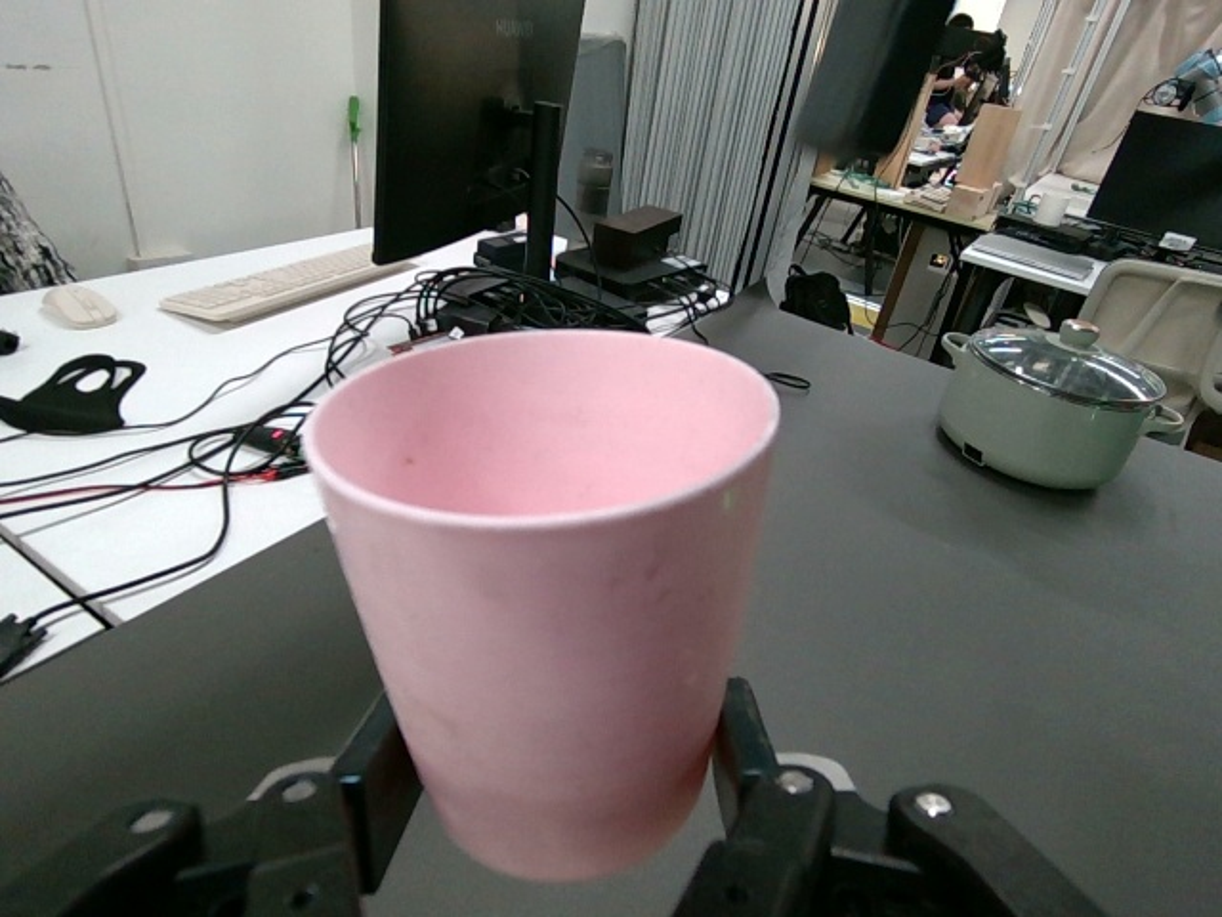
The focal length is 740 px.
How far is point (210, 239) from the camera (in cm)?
225.2
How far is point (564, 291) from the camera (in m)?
1.111
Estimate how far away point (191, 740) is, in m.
0.492
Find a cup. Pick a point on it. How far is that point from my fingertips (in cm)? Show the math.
Where the fingertips would meet: at (570, 746), depth ≈ 16.4 cm
Cup: at (545, 495), depth ≈ 15.7 cm
Ahead = object depth - fingertip depth = 15.7 - 16.4 = -0.7 cm
Right of the fingertips ≈ -0.5 cm
Down from the fingertips ≈ -5.6 cm
Total distance = √(ahead² + right² + down²) = √((-0.7)² + (-0.5)² + (-5.6)²) = 5.7 cm
